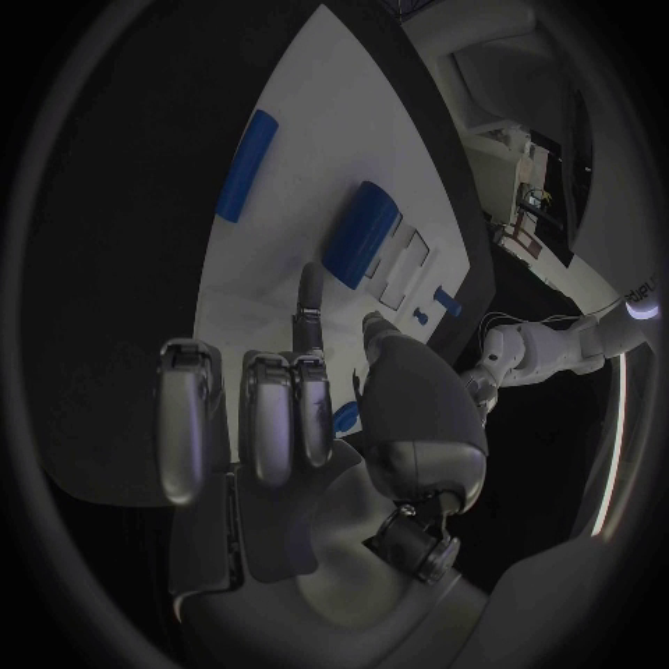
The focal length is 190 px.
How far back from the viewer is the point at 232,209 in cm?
8.4

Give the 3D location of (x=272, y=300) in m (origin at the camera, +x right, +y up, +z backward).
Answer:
(-0.044, 0.021, -0.140)

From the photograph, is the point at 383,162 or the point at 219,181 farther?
the point at 383,162

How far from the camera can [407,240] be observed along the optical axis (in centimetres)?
15.8

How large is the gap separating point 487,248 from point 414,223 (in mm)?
296

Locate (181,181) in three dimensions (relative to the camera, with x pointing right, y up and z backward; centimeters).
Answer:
(-8.5, 7.0, -7.4)

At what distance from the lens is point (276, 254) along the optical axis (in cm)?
12.4

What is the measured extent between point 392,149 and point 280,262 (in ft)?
0.385

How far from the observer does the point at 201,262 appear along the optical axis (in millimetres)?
103

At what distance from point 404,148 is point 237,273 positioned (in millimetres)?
159

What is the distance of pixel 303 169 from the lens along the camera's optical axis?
0.337 feet

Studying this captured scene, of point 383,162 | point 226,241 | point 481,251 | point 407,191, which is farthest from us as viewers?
point 481,251

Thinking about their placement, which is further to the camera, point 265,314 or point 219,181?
point 265,314

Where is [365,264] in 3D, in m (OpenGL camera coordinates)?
(0.026, 0.040, -0.128)

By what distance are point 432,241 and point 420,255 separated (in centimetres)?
4.9

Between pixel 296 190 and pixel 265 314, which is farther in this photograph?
pixel 265 314

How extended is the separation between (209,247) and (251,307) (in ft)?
0.155

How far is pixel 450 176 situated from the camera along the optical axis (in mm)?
162

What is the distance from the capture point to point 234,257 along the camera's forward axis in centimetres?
11.0

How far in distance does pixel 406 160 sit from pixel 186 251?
0.596 feet

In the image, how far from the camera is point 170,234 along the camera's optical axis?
0.278 feet

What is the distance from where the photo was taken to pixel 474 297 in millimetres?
392

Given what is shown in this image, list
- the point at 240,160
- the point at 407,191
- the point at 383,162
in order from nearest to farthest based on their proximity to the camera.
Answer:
the point at 240,160 → the point at 383,162 → the point at 407,191
